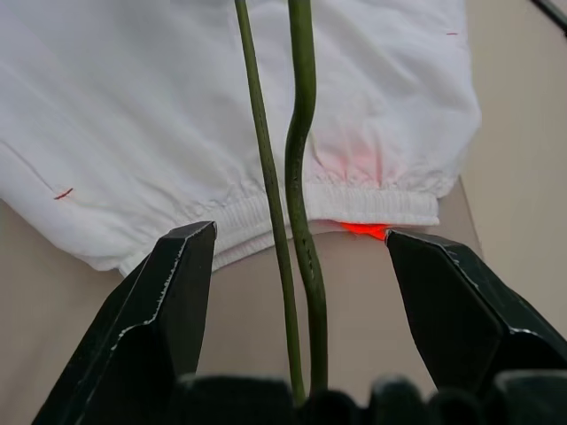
* **3D dist point <462, 253> to point <361, 73>:** 24 centimetres.
* **point <155, 287> z distance from camera:** 6 centimetres.
* **point <159, 213> distance from lens:** 20 centimetres.
* **point <366, 182> distance from viewpoint:** 26 centimetres.
* **range to point <361, 73>:** 27 centimetres.
* **estimated depth of point <462, 253>:** 7 centimetres.
* **point <213, 150> depth from viewpoint:** 23 centimetres.
